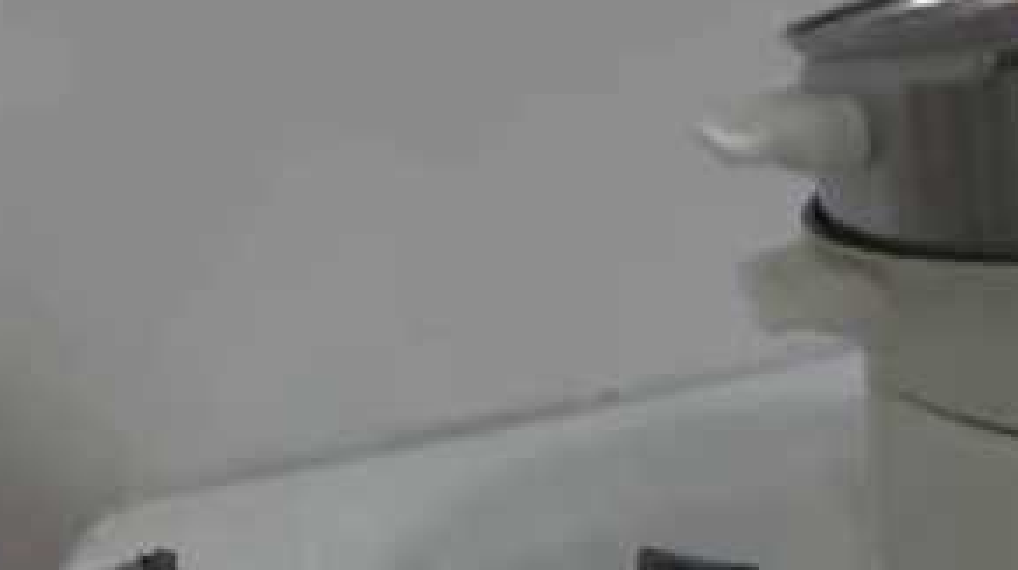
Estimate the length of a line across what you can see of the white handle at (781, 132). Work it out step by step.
True size ≈ 5.3 cm
Opposite edges: (701, 132), (865, 132)
Apparent size = 865 - 701 = 164 px
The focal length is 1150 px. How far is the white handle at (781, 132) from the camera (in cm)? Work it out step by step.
Depth = focal length × true size / apparent size = 1150 × 5.3 / 164 = 37.2 cm
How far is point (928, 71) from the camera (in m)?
0.341
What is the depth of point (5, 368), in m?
0.785
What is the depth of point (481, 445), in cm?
71.9
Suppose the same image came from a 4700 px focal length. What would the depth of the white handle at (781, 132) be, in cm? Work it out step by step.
Depth = focal length × true size / apparent size = 4700 × 5.3 / 164 = 151.9 cm
